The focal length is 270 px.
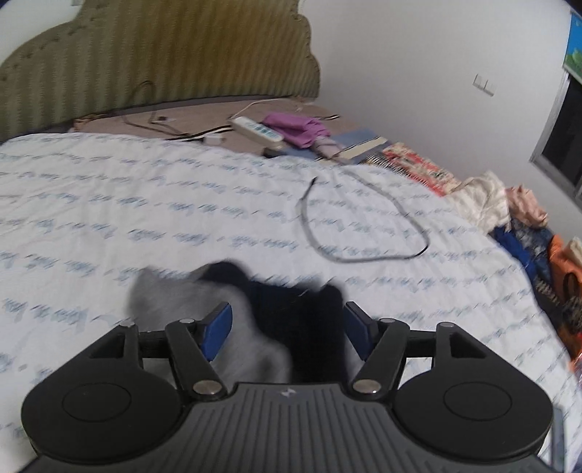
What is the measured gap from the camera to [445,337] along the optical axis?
0.076m

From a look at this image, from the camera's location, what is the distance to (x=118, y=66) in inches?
24.31

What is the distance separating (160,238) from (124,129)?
567mm

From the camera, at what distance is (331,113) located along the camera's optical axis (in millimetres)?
1569

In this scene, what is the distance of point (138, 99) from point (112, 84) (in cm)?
13.6

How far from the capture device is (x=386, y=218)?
1.794 feet

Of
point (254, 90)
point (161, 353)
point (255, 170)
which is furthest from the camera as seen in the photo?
point (254, 90)

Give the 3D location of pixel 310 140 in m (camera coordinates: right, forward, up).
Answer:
(0.080, 0.866, 0.335)

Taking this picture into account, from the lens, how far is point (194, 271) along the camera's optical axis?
0.974 feet

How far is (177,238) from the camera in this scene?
33.4 cm

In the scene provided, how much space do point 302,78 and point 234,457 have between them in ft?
6.366

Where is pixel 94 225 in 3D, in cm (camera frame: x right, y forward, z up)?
(-25.6, 29.5, 2.1)

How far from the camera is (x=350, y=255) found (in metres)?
0.415

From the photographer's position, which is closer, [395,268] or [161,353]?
[161,353]

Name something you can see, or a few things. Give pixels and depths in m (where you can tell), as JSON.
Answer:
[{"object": "power strip", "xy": [256, 129], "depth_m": 0.817}, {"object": "olive headboard", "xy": [146, 66], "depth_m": 0.708}, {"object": "socks", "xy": [175, 302]}]

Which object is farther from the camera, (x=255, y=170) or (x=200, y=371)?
(x=255, y=170)

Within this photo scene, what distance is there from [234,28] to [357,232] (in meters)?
1.070

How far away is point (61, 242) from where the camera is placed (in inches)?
10.09
